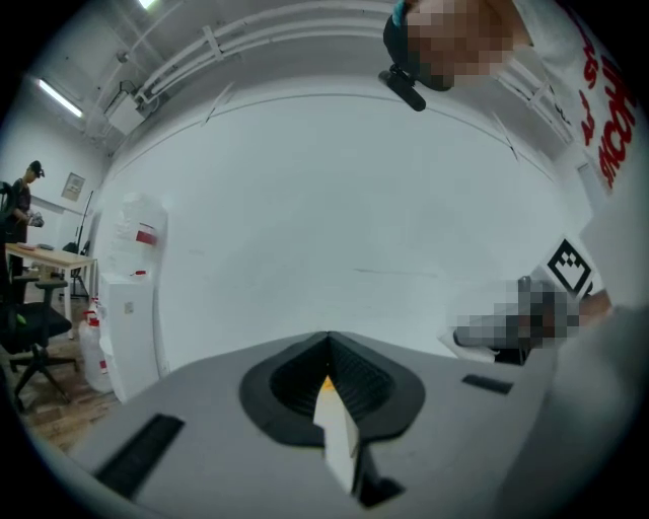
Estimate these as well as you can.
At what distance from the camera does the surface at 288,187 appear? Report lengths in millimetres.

The surface at 288,187 sits about 592 mm away.

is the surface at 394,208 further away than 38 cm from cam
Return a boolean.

True

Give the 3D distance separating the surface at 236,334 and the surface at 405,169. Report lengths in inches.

~38.6 in

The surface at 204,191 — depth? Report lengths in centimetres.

I'd say 63.6 cm.

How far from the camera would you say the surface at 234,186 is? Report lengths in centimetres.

I'd estimate 61.9 cm.

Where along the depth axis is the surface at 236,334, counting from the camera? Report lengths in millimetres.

Its depth is about 525 mm.

